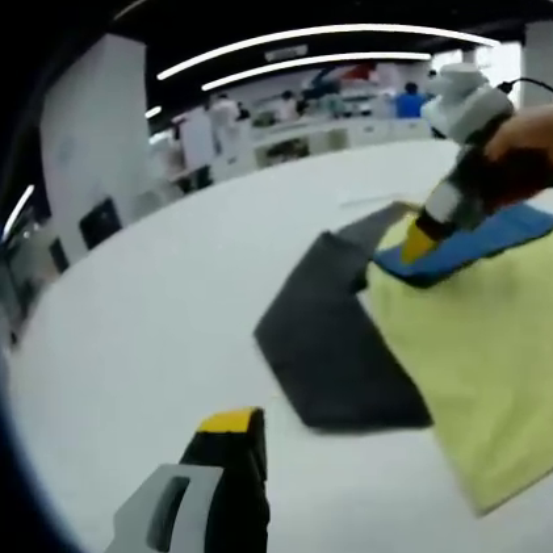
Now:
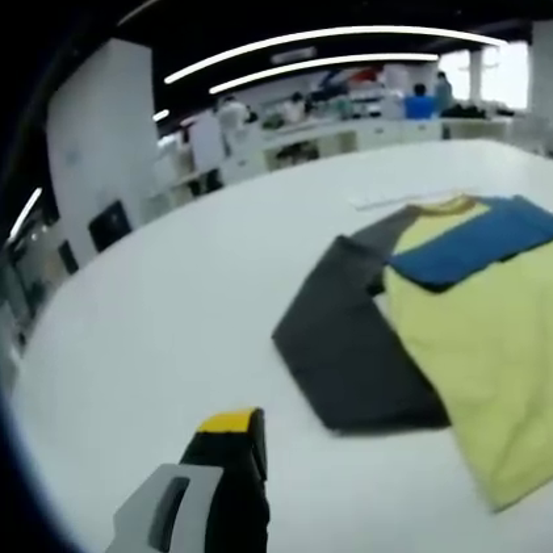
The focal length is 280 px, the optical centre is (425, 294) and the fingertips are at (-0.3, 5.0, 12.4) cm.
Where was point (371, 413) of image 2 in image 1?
[351, 410]
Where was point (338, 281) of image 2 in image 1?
[321, 277]
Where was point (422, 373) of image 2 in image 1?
[404, 371]
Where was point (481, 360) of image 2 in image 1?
[464, 358]
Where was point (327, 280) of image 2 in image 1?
[311, 276]
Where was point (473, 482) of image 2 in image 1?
[457, 483]
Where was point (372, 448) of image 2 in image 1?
[353, 446]
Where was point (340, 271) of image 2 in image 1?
[324, 267]
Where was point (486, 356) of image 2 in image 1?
[469, 354]
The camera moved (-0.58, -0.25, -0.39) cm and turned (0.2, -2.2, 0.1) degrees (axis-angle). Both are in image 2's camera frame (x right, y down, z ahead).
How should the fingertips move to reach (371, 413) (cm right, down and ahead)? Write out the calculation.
In image 1: (351, 410)
Lens distortion: too large to triangulate
Depth ≈ 17.8 cm
Right of the camera ≈ -3.8 cm
Down from the camera ≈ 8.2 cm
Offset = (right, down, depth) - fingertips = (-3.8, 8.2, 17.8) - (-0.3, 5.0, 12.4) = (-3.5, 3.2, 5.4) cm
Between the fingers? no
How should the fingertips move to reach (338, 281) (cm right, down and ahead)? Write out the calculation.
In image 1: (321, 277)
Lens distortion: small
With the camera's turn undone = (321, 277) rotated by (-0.2, 2.2, -0.1) degrees = (333, 278)
Shift in x = 333 - 338 = -5 px, too small to triangulate
Depth ≈ 29.7 cm
Right of the camera ≈ -9.6 cm
Down from the camera ≈ -1.4 cm
Offset = (right, down, depth) - fingertips = (-9.6, -1.4, 29.7) - (-0.3, 5.0, 12.4) = (-9.3, -6.4, 17.3) cm
Between the fingers? no
